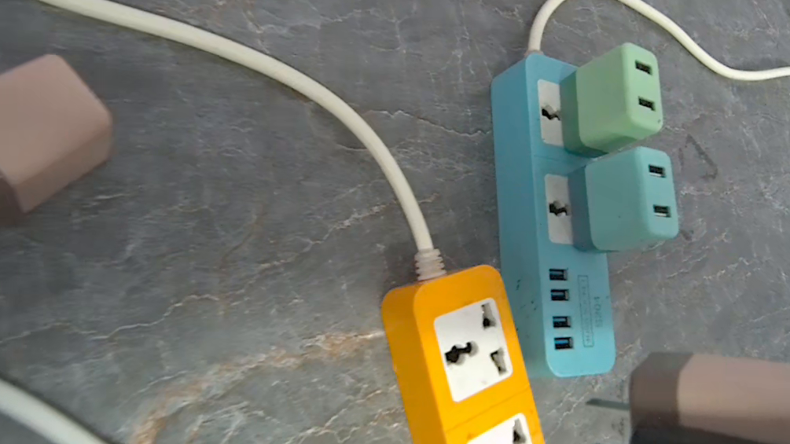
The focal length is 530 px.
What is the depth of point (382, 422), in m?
0.23
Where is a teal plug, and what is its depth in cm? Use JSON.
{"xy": [626, 183], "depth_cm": 24.6}
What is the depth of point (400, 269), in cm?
25.0
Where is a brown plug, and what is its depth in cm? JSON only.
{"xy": [8, 137], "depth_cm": 14.7}
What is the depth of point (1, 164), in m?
0.14
